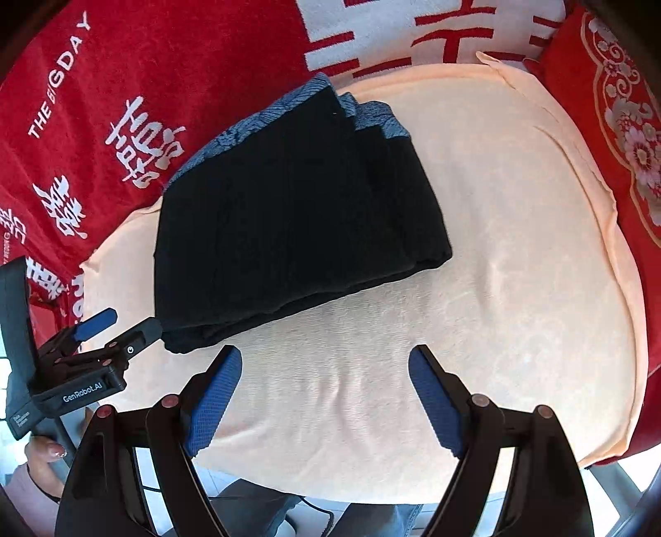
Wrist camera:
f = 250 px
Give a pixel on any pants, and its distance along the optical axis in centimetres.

x=289, y=215, 19.1 cm

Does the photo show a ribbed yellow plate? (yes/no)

No

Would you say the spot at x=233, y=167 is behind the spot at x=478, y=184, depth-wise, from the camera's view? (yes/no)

Yes

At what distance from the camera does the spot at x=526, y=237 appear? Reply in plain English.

The camera depth at the spot at x=526, y=237 is 15.6 cm.

